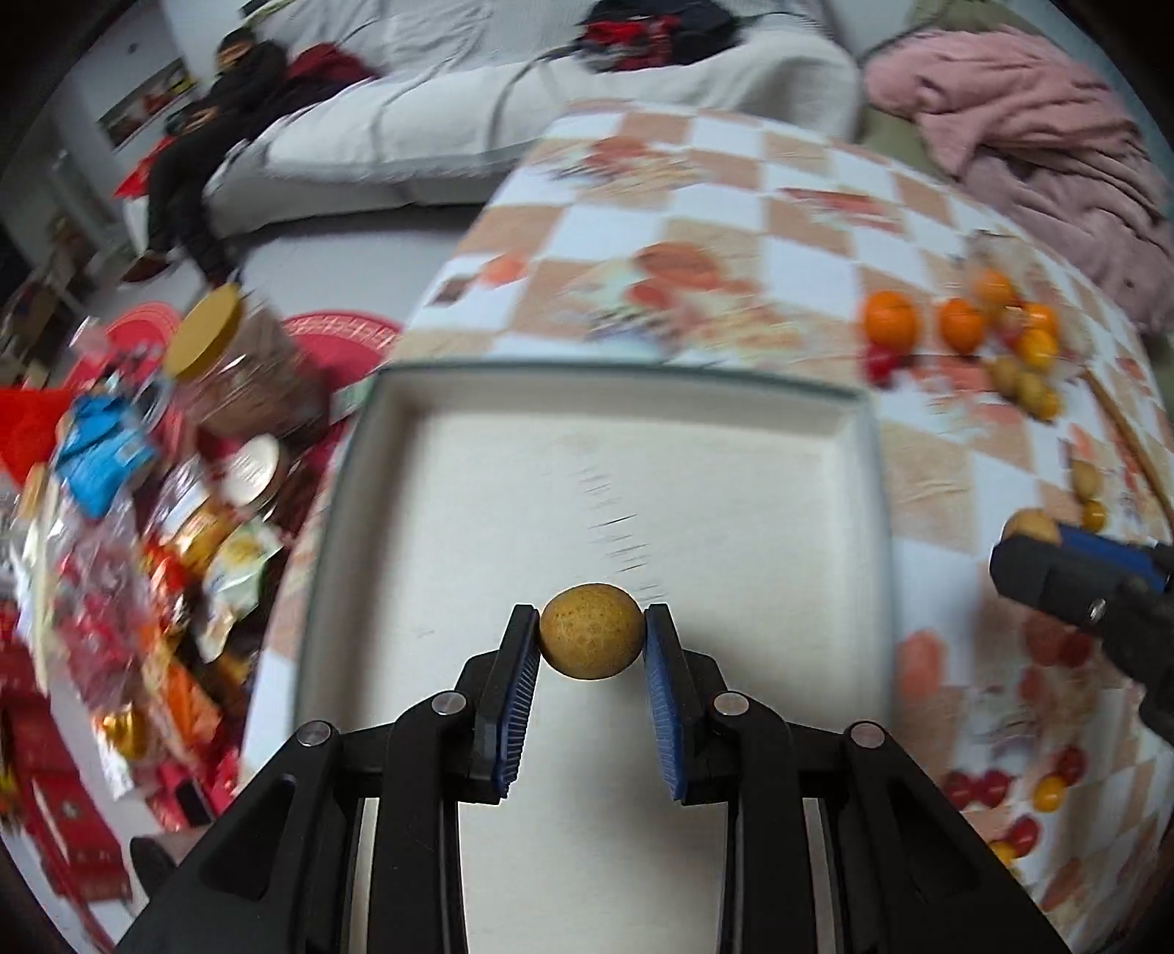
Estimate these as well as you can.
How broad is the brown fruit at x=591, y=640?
~27 mm
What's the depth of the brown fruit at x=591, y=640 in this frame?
~104 mm
